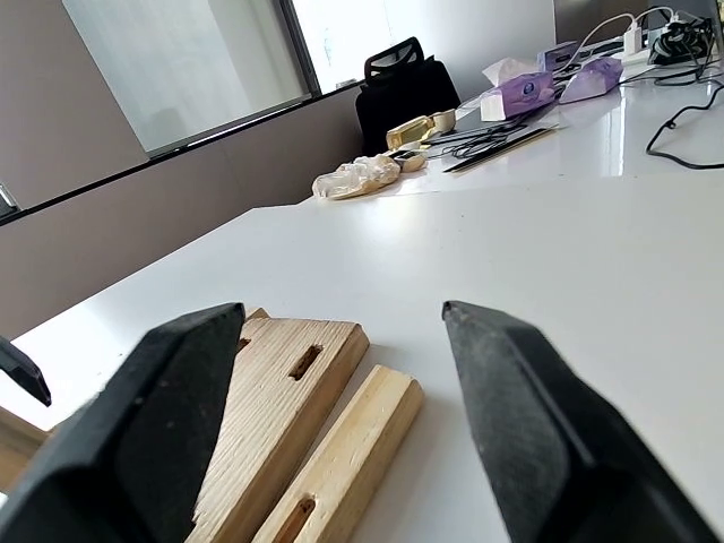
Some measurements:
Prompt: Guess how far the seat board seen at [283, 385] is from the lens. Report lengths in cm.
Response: 24.7

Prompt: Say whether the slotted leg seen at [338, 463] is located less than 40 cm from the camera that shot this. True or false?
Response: True.

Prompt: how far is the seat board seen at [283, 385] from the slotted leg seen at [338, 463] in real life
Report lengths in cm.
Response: 8.1

